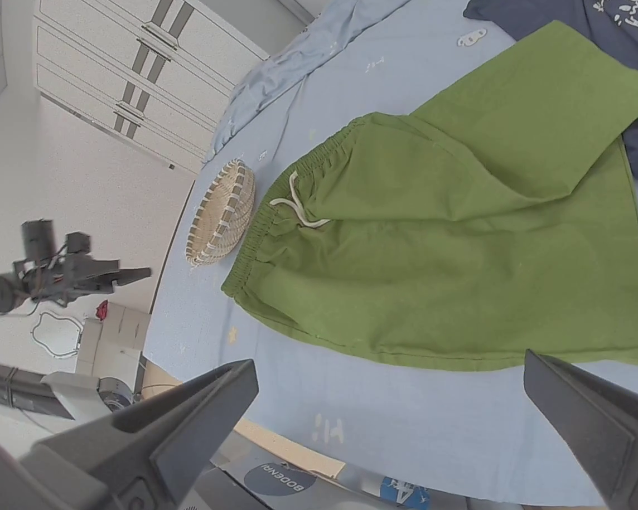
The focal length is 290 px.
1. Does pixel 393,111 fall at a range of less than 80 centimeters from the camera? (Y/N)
Y
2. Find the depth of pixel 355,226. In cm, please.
The depth is 36.8 centimeters.
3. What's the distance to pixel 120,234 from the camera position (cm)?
Pixel 120,234 sits about 298.9 centimeters away.
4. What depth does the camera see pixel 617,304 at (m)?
The depth is 0.127 meters.
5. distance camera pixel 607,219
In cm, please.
Around 14.1 centimeters.
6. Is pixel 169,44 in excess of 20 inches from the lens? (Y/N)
Y
